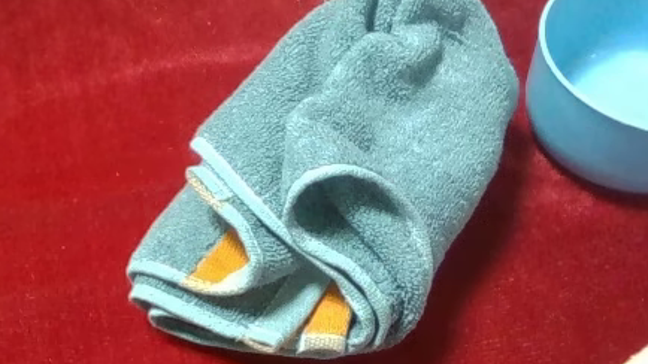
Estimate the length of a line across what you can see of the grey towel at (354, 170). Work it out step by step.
Physical size ≈ 11.5 cm
Endpoints: (224, 103), (462, 227)
Size in the image = √((462 - 224)² + (227 - 103)²) = 268 px
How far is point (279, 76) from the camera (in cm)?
39.3
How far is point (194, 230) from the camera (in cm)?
38.9
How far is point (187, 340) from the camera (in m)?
0.41
